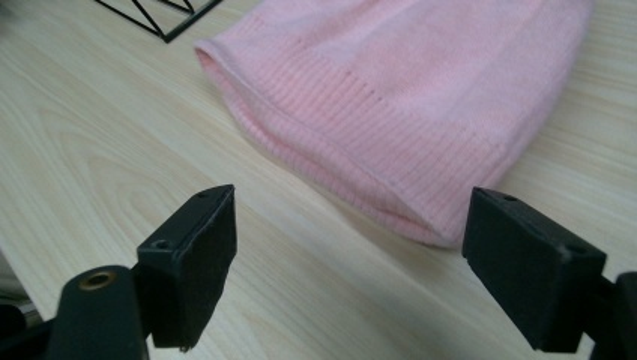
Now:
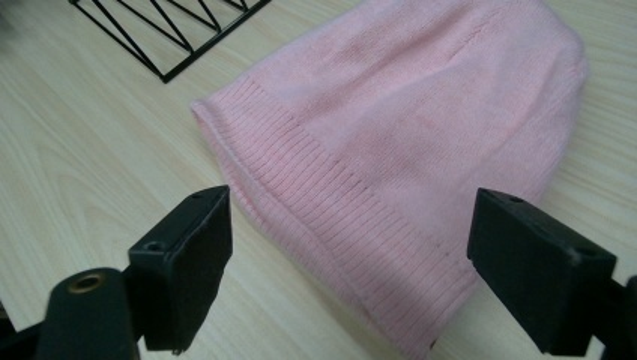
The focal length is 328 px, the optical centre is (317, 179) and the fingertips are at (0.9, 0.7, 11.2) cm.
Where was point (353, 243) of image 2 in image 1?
[373, 145]
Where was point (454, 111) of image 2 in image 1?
[464, 17]
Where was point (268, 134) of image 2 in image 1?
[276, 58]
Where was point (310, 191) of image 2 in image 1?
[323, 105]
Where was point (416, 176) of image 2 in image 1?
[431, 84]
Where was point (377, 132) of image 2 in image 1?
[388, 42]
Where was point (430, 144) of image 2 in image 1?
[442, 51]
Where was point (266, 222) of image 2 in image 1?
[278, 143]
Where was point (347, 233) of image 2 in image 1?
[366, 138]
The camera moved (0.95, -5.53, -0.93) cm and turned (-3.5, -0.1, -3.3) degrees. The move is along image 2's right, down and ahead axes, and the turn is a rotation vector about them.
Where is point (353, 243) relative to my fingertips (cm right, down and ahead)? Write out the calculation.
In image 1: (373, 145)
Lens distortion: small
Corrected for the turn = (373, 145) rotated by (3.5, 0.1, 3.3) degrees = (376, 128)
Shift in y = 128 - 243 = -115 px
Pixels from centre = 128 - 179 = -51 px
Depth = (focal length · move down - pixels from centre · move ahead) / shift = (328 · (-5.53) - (-51) · (-0.93)) / (-115) = (-1813.84 - 47.43) / (-115) = -1861.27 / (-115) = 16.2 cm
Right of the camera = (x - centre x) · depth / focal length = (353 - 317) · 16.2 / 328 = 1.8 cm
Down from the camera = (y - centre y) · depth / focal length = (243 - 179) · 16.2 / 328 = 3.2 cm
Offset = (right, down, depth) - fingertips = (1.8, 3.2, 16.2) - (0.9, 0.7, 11.2) = (0.9, 2.5, 5.0) cm
Would closing now pinch that exact spot? no
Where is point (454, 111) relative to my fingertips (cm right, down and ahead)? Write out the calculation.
In image 1: (464, 17)
Lens distortion: small
Corrected for the turn = (464, 17) rotated by (3.5, 0.1, 3.3) degrees = (479, 0)
Shift in y = 0 - 111 = -111 px
Pixels from centre = 0 - 179 = -179 px
Depth = (focal length · move down - pixels from centre · move ahead) / shift = (328 · (-5.53) - (-179) · (-0.93)) / (-111) = (-1813.84 - 166.47) / (-111) = -1980.31 / (-111) = 17.8 cm
Right of the camera = (x - centre x) · depth / focal length = (454 - 317) · 17.8 / 328 = 7.4 cm
Down from the camera = (y - centre y) · depth / focal length = (111 - 179) · 17.8 / 328 = -3.7 cm
Offset = (right, down, depth) - fingertips = (7.4, -3.7, 17.8) - (0.9, 0.7, 11.2) = (6.5, -4.4, 6.6) cm
Would closing now pinch that exact spot? no
